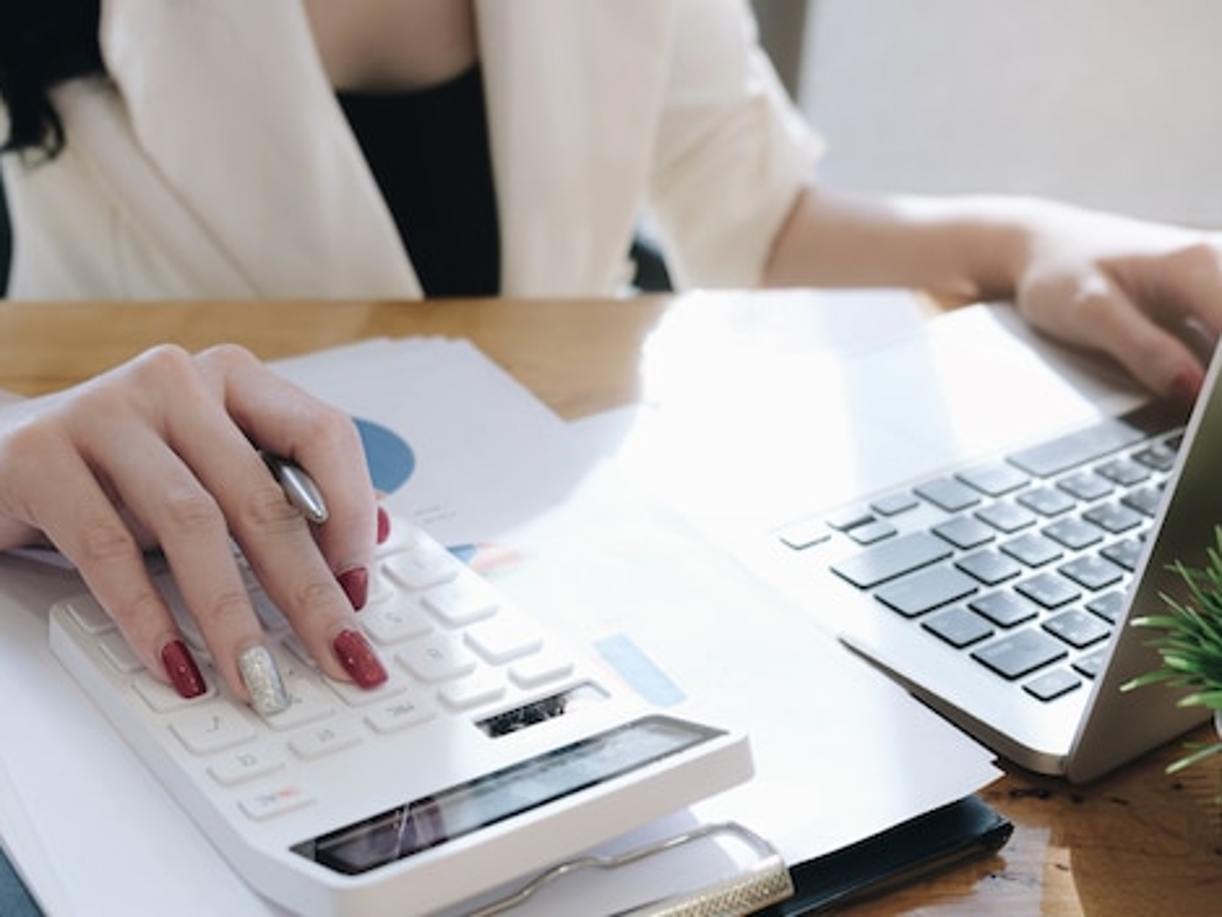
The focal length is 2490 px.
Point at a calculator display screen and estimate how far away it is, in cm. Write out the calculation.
Location: (501, 795)
Edges: (308, 858), (720, 733)
Size in the image = sqrt((720 - 308)^2 + (858 - 733)^2) = 431 px
Physical size: about 11.0 cm
Distance = focal length * physical size / size in the image = 2490 * 11.0 / 431 = 63.5 cm
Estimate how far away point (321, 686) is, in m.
0.68
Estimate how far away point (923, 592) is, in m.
0.76
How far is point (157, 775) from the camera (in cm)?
66.0
